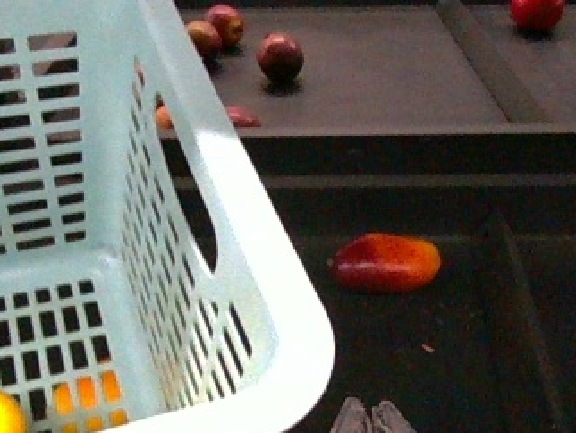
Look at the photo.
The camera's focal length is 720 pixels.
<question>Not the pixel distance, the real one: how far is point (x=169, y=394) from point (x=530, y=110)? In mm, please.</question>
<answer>about 749 mm</answer>
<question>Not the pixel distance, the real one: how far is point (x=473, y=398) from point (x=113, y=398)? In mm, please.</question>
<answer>about 346 mm</answer>
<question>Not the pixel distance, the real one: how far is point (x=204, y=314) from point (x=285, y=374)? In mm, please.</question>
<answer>about 103 mm</answer>
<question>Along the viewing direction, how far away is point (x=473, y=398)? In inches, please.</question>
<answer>about 24.9 in</answer>
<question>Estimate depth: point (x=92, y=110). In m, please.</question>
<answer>about 0.424 m</answer>
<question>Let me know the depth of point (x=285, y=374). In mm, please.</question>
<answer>about 214 mm</answer>
